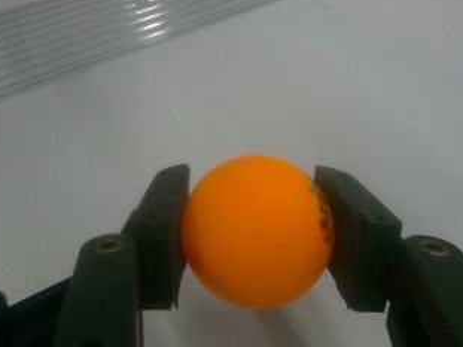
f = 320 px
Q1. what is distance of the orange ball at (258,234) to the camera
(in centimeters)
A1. ~6.4cm

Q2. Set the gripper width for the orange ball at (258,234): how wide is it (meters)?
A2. ~0.033m

